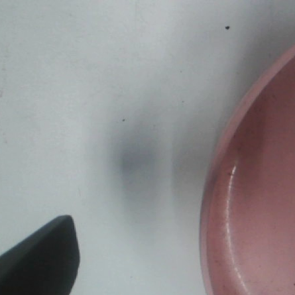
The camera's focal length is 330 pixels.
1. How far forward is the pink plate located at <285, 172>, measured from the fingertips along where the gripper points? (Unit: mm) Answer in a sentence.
Ignoring sideways offset, the pink plate located at <285, 172> is ahead of the fingertips along the gripper's pointing direction by 46 mm.
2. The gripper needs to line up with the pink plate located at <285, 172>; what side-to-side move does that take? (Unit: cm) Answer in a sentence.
The side-to-side move that centers the gripper on the pink plate located at <285, 172> is 4.6 cm right.
